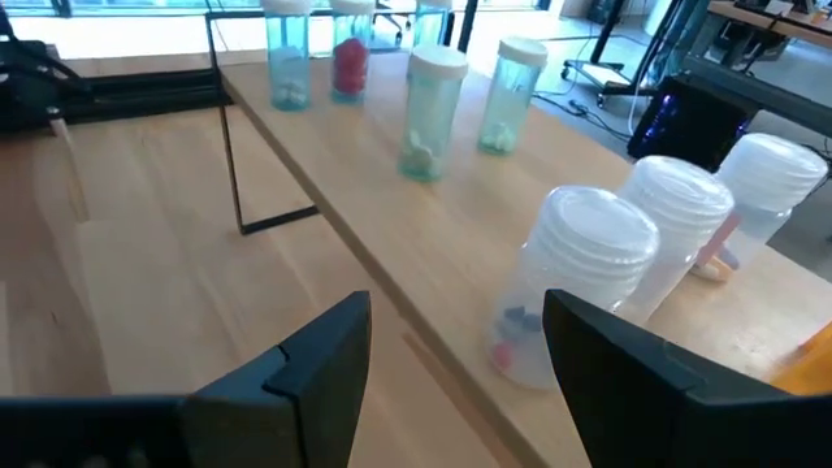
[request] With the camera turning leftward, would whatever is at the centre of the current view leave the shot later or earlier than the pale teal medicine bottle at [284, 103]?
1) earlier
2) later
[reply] 1)
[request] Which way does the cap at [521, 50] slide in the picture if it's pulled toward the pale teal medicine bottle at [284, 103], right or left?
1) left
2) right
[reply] 1)
